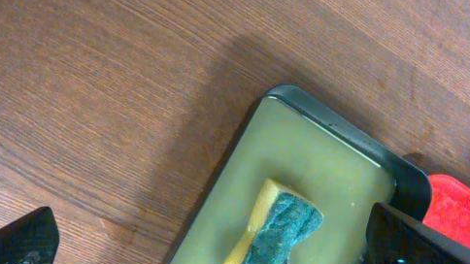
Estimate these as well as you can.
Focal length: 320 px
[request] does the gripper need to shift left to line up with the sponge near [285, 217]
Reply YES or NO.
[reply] NO
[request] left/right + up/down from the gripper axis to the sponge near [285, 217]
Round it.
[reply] 0.06m right and 0.13m down
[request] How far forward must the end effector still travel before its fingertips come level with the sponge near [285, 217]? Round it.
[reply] Approx. 0.13m
